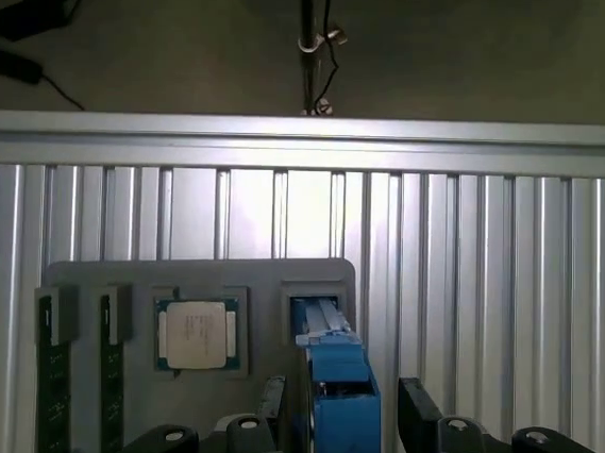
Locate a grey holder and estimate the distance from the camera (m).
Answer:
(258, 281), 0.276 m

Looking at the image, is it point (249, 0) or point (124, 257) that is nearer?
point (124, 257)

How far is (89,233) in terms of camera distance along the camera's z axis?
0.28 meters

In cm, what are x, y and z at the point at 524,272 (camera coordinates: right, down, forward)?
(15.3, 3.2, 28.4)

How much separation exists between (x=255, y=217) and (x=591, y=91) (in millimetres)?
1226

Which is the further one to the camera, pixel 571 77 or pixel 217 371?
pixel 571 77

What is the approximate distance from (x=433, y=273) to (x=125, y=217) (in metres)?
0.21

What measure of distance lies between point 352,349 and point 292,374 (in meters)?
0.16

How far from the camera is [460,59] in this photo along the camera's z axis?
1117mm

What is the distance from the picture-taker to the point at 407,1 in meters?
1.12

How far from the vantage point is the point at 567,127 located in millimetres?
286

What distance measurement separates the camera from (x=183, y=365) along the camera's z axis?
261 mm

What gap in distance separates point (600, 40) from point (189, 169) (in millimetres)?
1323

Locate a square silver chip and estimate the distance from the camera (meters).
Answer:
(196, 336), 0.261 meters

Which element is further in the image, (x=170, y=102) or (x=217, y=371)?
(x=170, y=102)

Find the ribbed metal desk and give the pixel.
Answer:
[501, 285]

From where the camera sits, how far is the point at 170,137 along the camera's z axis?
11.36 inches

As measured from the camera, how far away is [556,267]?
0.28 meters

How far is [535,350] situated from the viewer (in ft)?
0.92

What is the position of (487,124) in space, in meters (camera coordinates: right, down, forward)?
(0.128, -0.070, 0.287)
